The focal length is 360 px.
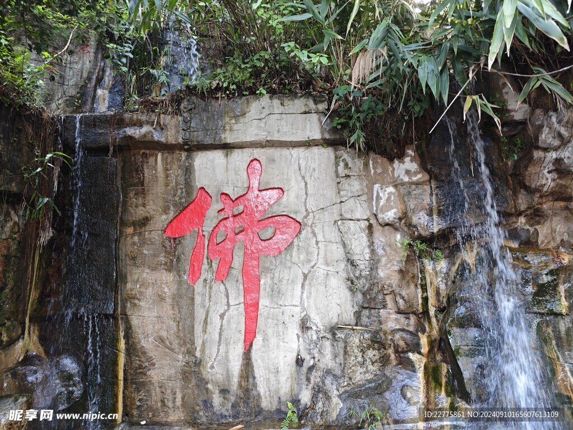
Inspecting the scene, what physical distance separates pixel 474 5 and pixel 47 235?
14.7 ft

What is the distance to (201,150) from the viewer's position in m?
3.73

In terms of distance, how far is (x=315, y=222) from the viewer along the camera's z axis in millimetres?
3588

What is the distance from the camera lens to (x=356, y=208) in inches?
142

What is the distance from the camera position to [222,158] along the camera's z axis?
372 cm

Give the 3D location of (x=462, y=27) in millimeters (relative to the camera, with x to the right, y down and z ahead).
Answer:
(1420, -1514, 2896)

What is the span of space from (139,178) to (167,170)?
0.98 ft

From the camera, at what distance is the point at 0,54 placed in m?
3.38

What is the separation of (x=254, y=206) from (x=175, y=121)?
1192 mm

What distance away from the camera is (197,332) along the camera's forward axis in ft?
11.4

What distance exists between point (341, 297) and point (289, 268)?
571 mm

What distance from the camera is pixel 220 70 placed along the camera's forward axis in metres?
3.75

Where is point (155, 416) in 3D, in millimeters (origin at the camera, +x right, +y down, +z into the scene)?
(-1240, 1915, 3408)

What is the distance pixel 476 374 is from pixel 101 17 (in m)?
5.68

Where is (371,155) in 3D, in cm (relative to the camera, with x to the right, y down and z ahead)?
(87, -61, 366)

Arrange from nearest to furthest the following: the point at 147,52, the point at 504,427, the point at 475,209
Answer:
the point at 504,427, the point at 475,209, the point at 147,52

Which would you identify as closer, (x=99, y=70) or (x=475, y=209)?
(x=475, y=209)

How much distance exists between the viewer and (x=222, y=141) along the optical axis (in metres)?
3.66

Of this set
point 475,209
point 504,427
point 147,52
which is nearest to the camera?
point 504,427

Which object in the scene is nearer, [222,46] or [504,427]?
[504,427]

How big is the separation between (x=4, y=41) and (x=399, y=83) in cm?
373

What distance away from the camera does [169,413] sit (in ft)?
11.2
